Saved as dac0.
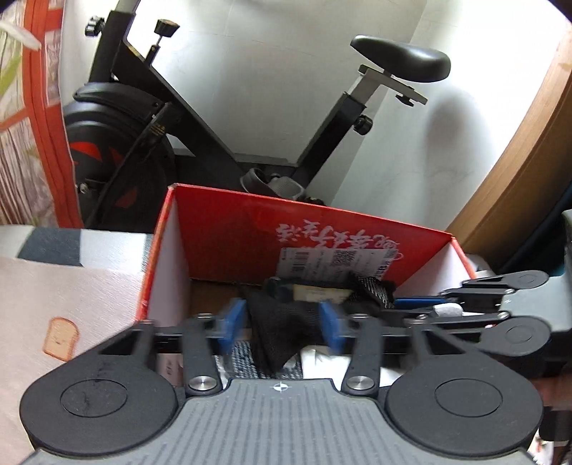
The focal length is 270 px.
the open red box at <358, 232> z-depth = 24 cm
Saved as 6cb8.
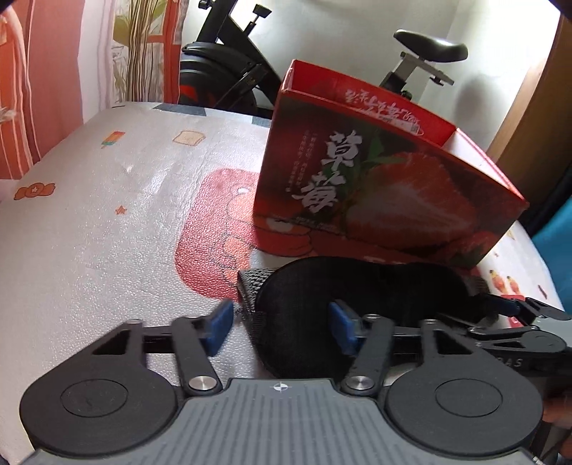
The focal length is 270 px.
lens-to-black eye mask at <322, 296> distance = 17 cm
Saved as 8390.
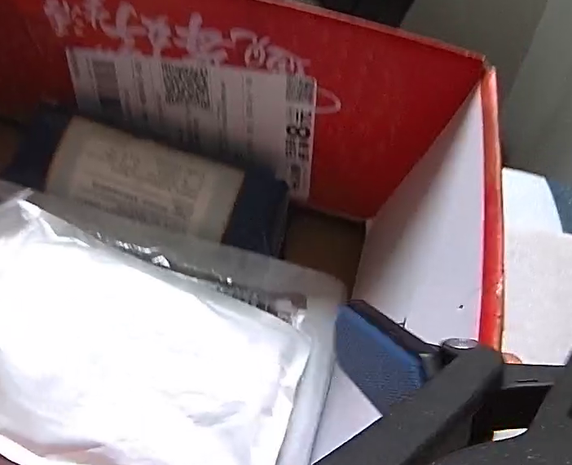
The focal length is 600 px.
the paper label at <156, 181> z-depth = 28 cm
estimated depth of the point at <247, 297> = 27 cm
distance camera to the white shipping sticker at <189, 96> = 29 cm
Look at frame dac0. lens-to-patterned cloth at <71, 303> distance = 21 cm
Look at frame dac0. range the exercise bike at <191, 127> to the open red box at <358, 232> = 50 cm
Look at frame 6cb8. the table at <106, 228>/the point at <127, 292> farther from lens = the table at <106, 228>
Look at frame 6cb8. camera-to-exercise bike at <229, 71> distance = 69 cm
